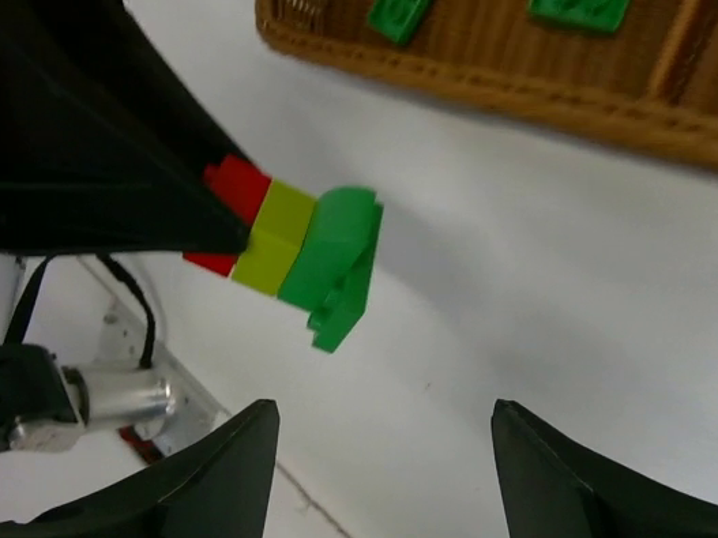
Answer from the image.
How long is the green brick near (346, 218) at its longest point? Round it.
5 cm.
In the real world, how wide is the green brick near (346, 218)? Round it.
2 cm.
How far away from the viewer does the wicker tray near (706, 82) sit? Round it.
26 cm.
